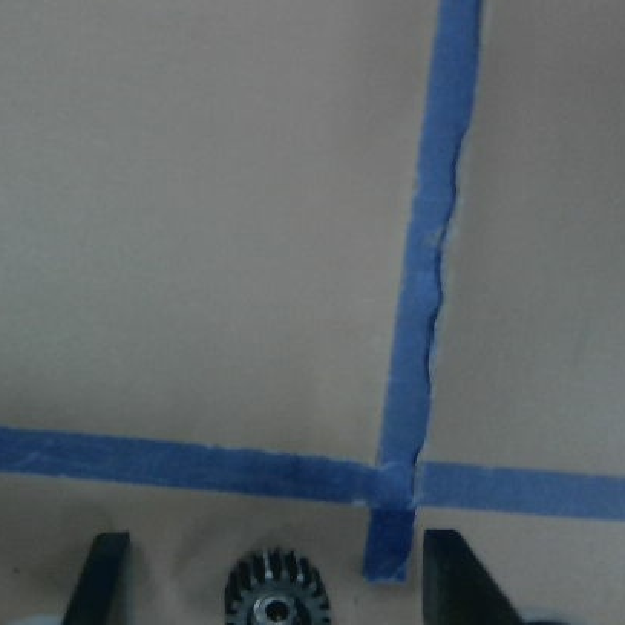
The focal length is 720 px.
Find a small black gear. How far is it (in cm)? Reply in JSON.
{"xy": [279, 619], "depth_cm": 15.4}
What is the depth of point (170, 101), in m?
0.142
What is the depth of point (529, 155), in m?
0.146
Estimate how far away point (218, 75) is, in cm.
14.2
